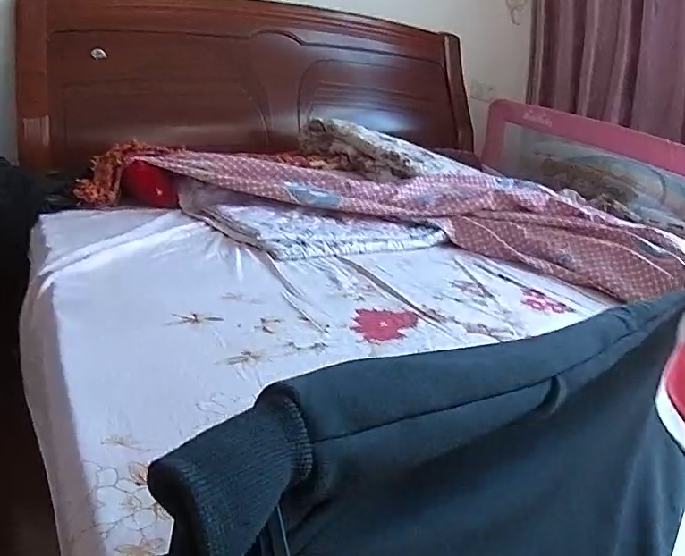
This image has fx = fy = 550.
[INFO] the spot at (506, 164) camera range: 2268 mm
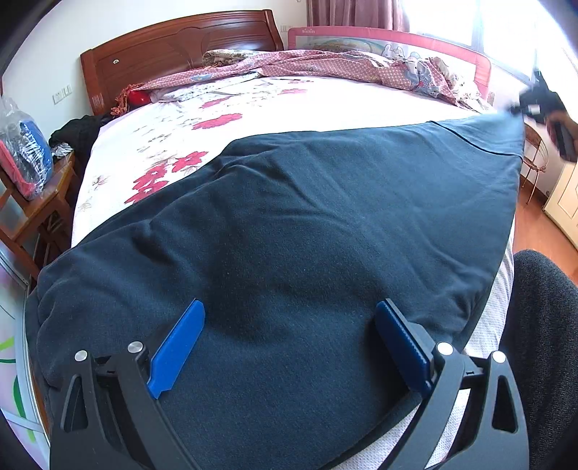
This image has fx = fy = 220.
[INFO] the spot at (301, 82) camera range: 689 mm
